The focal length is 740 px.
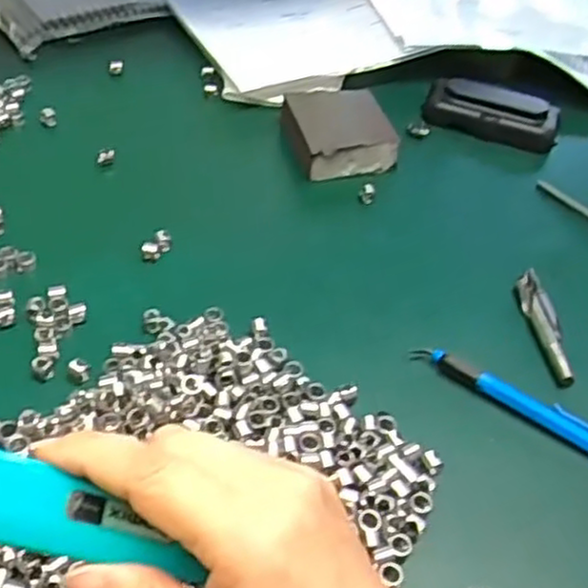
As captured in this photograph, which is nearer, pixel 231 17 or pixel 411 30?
pixel 231 17

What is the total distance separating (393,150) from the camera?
537mm

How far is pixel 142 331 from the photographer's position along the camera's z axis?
412mm

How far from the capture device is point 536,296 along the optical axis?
1.474ft

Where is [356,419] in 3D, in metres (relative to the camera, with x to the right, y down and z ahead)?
(0.032, 0.063, 0.371)

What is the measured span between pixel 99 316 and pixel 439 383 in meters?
0.194

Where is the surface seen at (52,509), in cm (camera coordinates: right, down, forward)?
(-7.0, 6.2, 21.6)

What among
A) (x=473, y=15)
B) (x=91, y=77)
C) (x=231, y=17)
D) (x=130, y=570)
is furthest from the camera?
(x=473, y=15)

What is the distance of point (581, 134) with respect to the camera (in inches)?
26.48

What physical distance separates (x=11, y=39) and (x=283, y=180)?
10.58 inches

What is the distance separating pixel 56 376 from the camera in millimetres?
383

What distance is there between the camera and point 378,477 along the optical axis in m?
0.349

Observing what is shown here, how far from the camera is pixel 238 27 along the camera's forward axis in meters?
0.660

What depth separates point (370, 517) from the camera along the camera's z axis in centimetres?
33.4

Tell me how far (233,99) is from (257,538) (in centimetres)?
44.7

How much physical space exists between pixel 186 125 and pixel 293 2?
23.4 centimetres

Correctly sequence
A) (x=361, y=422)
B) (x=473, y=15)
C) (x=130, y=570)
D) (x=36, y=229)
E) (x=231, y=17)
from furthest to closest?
(x=473, y=15) → (x=231, y=17) → (x=36, y=229) → (x=361, y=422) → (x=130, y=570)

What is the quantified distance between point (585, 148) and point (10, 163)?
48.3cm

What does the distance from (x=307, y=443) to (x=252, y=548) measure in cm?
15.9

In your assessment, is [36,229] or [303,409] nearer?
[303,409]

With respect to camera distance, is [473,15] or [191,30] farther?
[473,15]

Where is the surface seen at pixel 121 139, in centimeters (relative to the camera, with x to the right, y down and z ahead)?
(-12.8, -11.5, 54.8)

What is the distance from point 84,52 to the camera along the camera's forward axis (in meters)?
0.633
